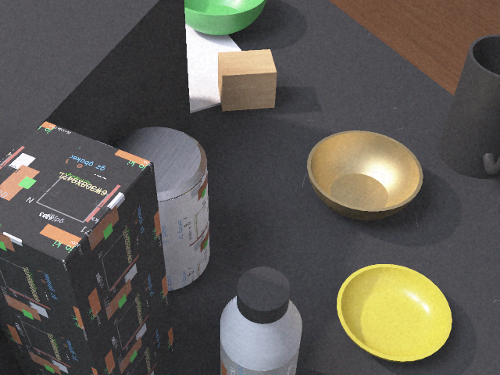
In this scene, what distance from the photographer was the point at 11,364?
42.1 cm

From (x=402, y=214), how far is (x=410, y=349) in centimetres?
13.6

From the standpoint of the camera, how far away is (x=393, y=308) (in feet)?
1.611

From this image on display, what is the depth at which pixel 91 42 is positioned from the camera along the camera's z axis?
435 mm

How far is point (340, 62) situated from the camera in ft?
2.358

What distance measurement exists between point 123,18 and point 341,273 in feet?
0.837

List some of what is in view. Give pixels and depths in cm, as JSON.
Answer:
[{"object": "block", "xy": [247, 80], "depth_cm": 62.6}]

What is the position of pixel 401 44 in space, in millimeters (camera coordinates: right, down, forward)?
(514, -483, 2196)

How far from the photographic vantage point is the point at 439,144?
0.620 meters

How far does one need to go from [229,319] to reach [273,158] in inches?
10.00

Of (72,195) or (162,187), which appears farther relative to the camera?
(162,187)

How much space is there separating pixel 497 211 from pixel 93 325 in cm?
38.7

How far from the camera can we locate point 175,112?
0.565 m

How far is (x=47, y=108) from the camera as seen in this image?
386mm

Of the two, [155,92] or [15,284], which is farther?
[155,92]

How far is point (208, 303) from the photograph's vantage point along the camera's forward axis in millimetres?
495

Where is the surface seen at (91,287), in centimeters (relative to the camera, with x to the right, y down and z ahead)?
(-7.5, 4.7, 30.7)

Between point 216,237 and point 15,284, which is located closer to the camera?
point 15,284
